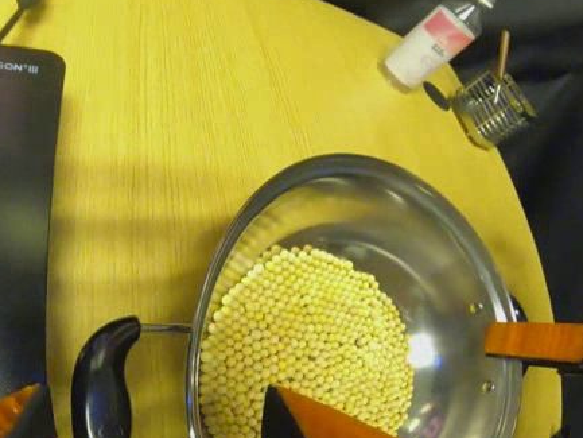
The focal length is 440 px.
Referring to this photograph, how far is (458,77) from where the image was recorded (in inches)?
27.48

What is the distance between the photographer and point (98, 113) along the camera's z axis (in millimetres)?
244

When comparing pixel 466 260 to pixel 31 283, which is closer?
pixel 31 283

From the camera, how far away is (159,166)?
0.252 meters

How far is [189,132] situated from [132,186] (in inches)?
2.61

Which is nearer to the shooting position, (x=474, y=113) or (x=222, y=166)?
(x=222, y=166)

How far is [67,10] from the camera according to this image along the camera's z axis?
274mm

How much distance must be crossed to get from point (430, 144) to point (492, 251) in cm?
14.8

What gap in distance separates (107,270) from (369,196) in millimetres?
161

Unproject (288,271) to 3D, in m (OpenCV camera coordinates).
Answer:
(-0.001, 0.036, 0.261)

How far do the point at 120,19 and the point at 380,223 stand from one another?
269mm

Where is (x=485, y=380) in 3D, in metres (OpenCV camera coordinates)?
(0.151, 0.128, 0.275)

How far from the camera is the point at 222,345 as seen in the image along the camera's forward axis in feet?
0.715

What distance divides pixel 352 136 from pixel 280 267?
0.182 metres

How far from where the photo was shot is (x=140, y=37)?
0.988ft

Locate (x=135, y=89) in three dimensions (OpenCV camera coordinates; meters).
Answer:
(-0.103, -0.102, 0.269)

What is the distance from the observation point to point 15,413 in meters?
0.099

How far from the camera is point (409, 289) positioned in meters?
0.300

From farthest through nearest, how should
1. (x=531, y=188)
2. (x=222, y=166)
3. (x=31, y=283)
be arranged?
(x=531, y=188), (x=222, y=166), (x=31, y=283)

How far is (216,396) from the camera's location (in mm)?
203

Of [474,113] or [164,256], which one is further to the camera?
[474,113]

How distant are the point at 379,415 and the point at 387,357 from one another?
45 mm

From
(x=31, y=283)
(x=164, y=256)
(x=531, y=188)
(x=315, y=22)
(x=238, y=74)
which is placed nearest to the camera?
(x=31, y=283)
